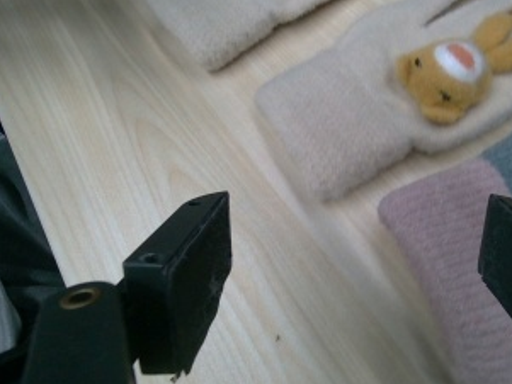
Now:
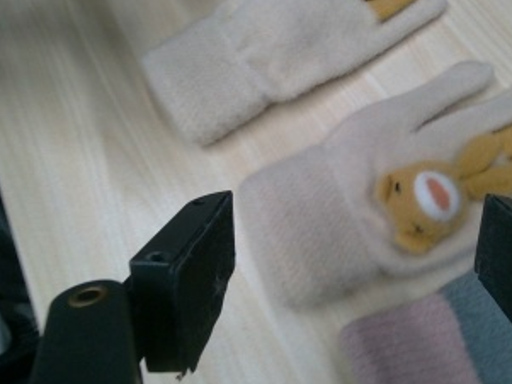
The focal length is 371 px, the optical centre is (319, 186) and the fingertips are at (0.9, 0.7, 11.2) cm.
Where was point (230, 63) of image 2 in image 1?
out of view
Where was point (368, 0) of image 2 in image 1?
out of view
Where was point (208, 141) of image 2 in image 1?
[218, 64]
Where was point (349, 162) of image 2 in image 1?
[364, 54]
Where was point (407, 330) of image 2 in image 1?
[451, 188]
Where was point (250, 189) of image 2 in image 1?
[267, 91]
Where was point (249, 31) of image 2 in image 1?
out of view
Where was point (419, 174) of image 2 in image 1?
[438, 45]
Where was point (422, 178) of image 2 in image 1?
[442, 46]
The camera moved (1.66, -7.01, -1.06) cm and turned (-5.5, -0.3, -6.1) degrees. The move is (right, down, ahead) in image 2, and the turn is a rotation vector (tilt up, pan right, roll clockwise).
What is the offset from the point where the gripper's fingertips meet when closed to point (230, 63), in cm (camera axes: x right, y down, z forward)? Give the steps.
In image 1: out of view, so can't triangulate
Estimated depth ≈ 21.7 cm
Right of the camera = (x - centre x) × depth / focal length = (230 - 319) × 21.7 / 371 = -5.2 cm
Down from the camera = (y - centre y) × depth / focal length = (63 - 186) × 21.7 / 371 = -7.2 cm
Offset = (right, down, depth) - fingertips = (-5.2, -7.2, 21.7) - (0.9, 0.7, 11.2) = (-6.1, -7.9, 10.5) cm
Between the fingers? no
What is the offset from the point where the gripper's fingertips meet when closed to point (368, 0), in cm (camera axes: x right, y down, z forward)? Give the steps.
In image 1: out of view, so can't triangulate
Estimated depth ≈ 23.1 cm
Right of the camera = (x - centre x) × depth / focal length = (368 - 319) × 23.1 / 371 = 3.1 cm
Down from the camera = (y - centre y) × depth / focal length = (0 - 186) × 23.1 / 371 = -11.6 cm
Offset = (right, down, depth) - fingertips = (3.1, -11.6, 23.1) - (0.9, 0.7, 11.2) = (2.2, -12.3, 11.9) cm
Between the fingers? no
